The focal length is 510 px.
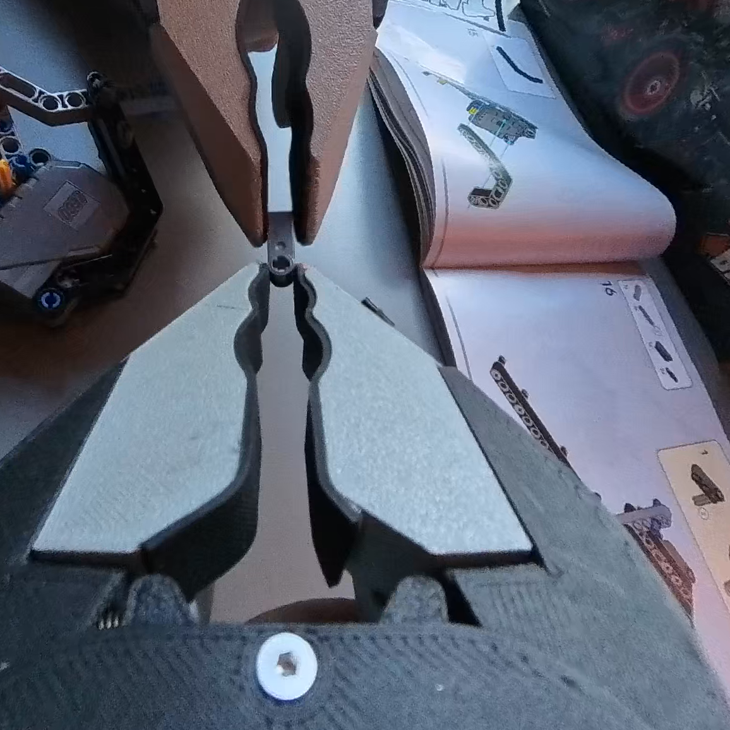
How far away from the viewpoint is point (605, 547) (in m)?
0.07

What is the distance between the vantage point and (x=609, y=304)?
256 mm

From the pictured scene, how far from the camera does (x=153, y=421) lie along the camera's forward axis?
8.0cm

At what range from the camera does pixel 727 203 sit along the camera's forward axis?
0.26 m

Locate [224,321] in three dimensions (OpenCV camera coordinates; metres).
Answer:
(-0.031, -0.010, 0.104)

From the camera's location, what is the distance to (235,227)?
0.20 metres

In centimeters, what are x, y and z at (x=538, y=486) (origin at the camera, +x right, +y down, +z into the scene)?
(2.4, 1.7, 8.0)

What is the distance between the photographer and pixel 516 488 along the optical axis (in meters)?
0.08

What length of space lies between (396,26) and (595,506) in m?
0.30

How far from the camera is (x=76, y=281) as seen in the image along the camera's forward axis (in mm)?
138

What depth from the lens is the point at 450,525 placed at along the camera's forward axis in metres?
0.07

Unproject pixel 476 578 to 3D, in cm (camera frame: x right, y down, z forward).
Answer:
(1.3, 2.5, 6.8)

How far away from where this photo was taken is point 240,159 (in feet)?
0.43

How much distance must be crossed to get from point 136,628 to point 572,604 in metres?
0.05
